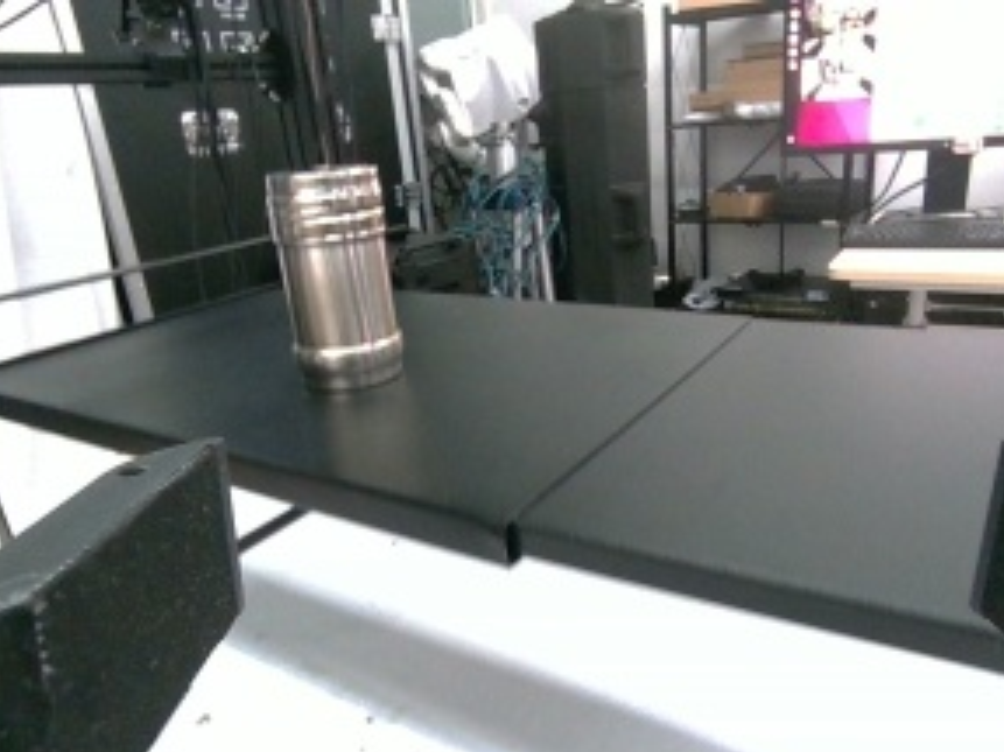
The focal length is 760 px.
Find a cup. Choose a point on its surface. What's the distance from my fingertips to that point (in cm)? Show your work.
Where the fingertips would meet: pixel (594, 475), depth: about 11.2 cm
Cup: pixel (337, 274), depth: about 27.0 cm
Forward = object depth - fingertip depth = 27.0 - 11.2 = 15.8 cm
Right of the fingertips: about -7.9 cm
Down from the fingertips: about -6.0 cm
Total distance = sqrt(forward^2 + right^2 + down^2) = sqrt(15.8^2 + (-7.9)^2 + (-6.0)^2) = 18.7 cm
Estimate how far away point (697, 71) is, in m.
3.192
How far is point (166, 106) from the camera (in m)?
1.830
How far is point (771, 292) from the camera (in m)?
3.063
